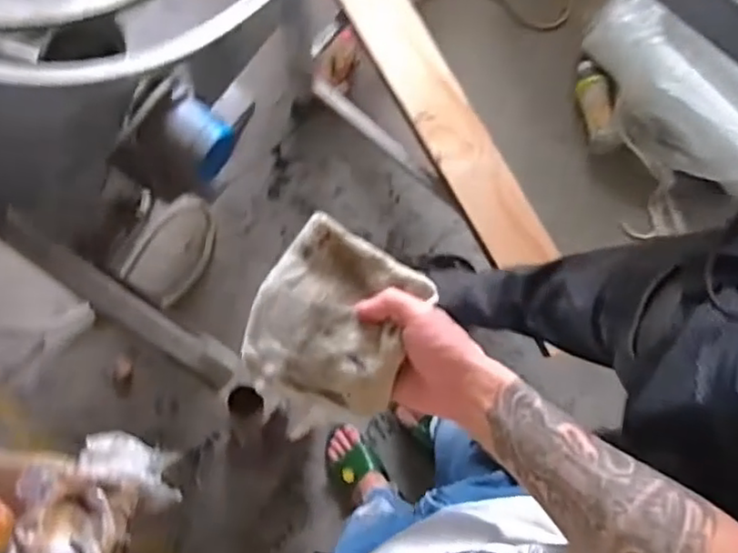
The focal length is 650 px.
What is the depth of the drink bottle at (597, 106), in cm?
144.4
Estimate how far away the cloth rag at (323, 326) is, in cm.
53.0
